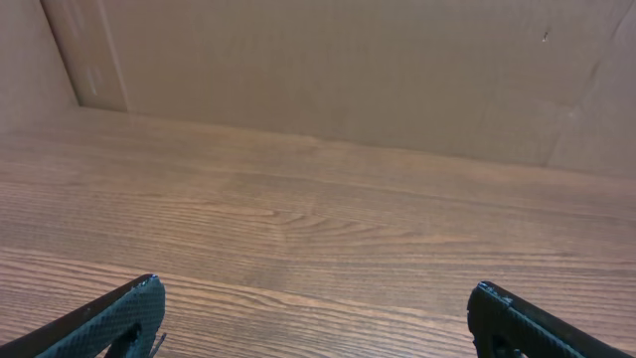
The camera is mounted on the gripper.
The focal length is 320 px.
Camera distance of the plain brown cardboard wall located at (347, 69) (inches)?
21.1 inches
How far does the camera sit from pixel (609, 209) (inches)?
19.2 inches
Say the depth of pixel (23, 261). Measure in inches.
11.9 inches
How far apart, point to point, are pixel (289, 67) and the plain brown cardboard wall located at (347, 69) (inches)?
3.8 inches
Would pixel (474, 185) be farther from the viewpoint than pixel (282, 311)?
yes
